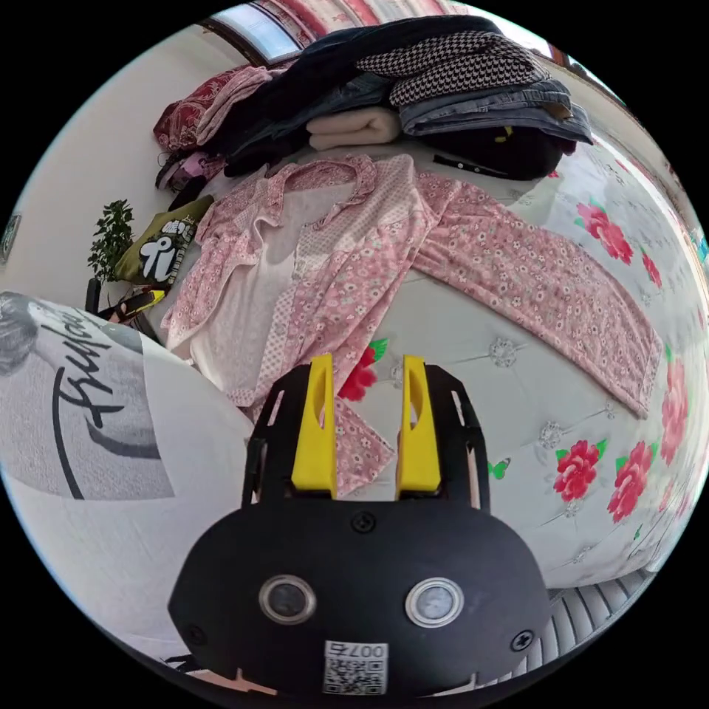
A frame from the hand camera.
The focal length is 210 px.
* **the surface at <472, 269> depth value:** 0.206 metres
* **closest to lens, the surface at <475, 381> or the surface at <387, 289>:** the surface at <475, 381>
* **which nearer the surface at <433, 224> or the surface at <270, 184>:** the surface at <433, 224>
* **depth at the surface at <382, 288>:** 0.230 metres
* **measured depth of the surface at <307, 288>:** 0.279 metres
